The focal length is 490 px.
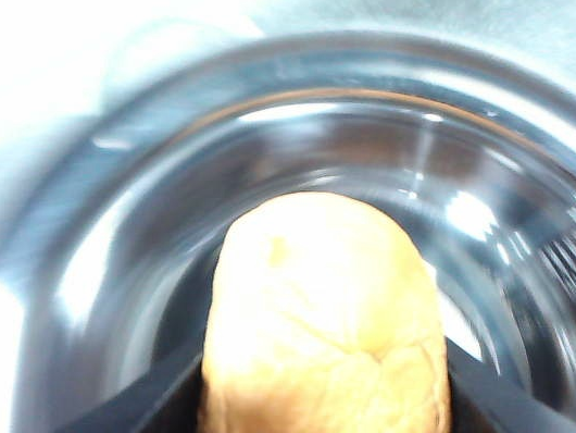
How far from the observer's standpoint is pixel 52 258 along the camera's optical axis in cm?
16.6

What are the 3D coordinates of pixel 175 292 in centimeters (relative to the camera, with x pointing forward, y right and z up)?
(19.9, -4.5, -3.0)

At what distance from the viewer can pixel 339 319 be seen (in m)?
0.08

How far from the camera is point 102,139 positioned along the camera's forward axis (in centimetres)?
16.4

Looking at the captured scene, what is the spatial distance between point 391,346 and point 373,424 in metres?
0.01

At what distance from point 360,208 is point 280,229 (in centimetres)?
1.7

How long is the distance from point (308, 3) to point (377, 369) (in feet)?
0.93

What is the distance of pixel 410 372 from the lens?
0.08m

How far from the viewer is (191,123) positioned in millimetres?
168

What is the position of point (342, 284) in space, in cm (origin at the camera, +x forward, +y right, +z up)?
(8.4, 0.9, -1.2)

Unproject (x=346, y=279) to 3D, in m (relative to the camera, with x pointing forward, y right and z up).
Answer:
(0.084, 0.010, -0.011)

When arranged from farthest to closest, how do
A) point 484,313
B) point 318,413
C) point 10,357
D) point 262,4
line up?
point 262,4
point 484,313
point 10,357
point 318,413

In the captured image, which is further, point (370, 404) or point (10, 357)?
point (10, 357)

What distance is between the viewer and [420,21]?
11.70 inches

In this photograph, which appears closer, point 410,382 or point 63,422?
point 410,382

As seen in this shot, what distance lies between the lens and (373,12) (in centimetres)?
30.4

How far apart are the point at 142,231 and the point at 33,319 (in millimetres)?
44

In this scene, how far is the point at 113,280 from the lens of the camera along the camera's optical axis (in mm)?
179

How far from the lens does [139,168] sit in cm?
17.0

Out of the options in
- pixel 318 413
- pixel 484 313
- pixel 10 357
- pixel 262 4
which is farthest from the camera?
pixel 262 4

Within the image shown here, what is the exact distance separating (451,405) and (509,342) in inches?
4.97

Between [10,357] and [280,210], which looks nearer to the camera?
[280,210]

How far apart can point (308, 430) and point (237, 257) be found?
3.3 cm
